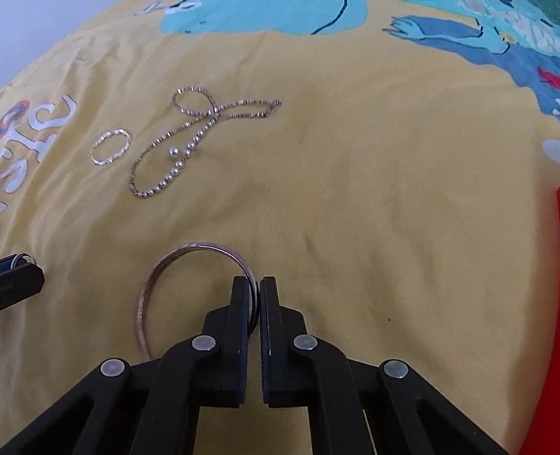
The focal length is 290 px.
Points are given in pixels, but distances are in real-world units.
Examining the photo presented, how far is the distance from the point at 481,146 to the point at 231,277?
0.599 ft

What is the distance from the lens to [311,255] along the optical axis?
14.2 cm

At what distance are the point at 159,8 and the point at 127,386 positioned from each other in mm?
621

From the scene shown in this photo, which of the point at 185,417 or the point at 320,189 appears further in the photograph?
the point at 320,189

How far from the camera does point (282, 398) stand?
6.7 cm

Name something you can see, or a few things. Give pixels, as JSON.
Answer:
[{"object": "bangle", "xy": [171, 266]}]

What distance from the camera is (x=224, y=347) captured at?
0.265ft

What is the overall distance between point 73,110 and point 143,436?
33.3cm

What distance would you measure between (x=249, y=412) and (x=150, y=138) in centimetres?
19.5

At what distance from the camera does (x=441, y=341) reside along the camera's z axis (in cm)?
11.1

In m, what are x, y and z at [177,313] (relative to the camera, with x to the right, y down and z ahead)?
(-0.049, 0.043, 0.133)

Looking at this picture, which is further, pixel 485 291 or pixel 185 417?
pixel 485 291

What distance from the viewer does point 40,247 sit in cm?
15.7

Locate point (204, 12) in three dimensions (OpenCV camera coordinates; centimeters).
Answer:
(-10.9, -32.8, 34.6)

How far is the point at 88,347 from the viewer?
0.399 feet

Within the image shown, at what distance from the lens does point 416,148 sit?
166 millimetres

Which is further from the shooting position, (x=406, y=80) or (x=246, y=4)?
(x=246, y=4)

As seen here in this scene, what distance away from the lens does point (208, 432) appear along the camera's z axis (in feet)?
0.33
